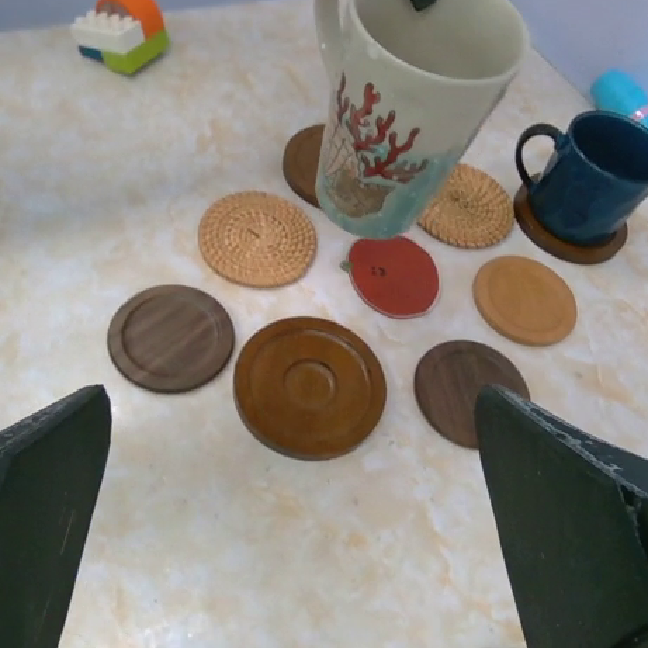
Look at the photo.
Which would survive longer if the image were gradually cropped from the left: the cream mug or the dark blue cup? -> the dark blue cup
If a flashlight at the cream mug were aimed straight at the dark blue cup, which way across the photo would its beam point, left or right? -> right
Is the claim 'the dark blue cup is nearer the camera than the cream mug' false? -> yes
